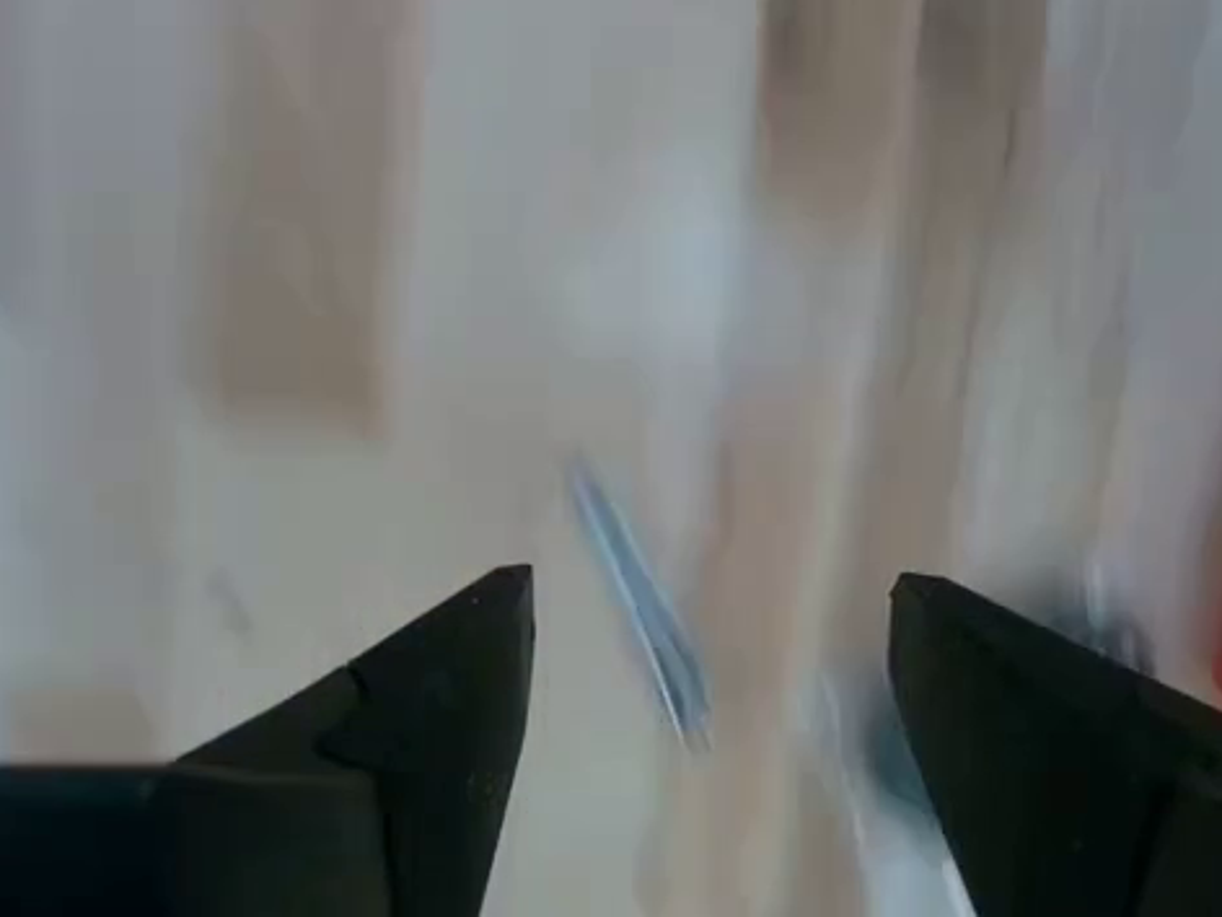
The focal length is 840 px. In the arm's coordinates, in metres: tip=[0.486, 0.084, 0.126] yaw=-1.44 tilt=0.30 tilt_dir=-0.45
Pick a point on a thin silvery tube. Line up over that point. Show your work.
Thin silvery tube: at (638, 602)
Going straight down, the gripper lands at: (595, 470)
Gap right in the picture ≈ 0.012 m
Gap up in the picture ≈ -0.039 m
Picture right, in the arm's axes = (cos(yaw), sin(yaw)) = (cos(-1.44), sin(-1.44)) = (0.130, -0.991)
Picture up, in the arm's axes = (-sin(yaw), cos(yaw)) = (0.991, 0.130)
Move = gap right · picture right + gap up · picture up = 0.012 · (0.130, -0.991) + (-0.039) · (0.991, 0.130) = (-0.037, -0.017) m
Target = tip + move = (0.486, 0.084) + (-0.037, -0.017) = (0.449, 0.067) m
Distance to move = √((-0.037)² + (-0.017)²) = 0.041 m
Lined up to begin with (within 0.02 m)? 0.041 ≥ 0.02, so no
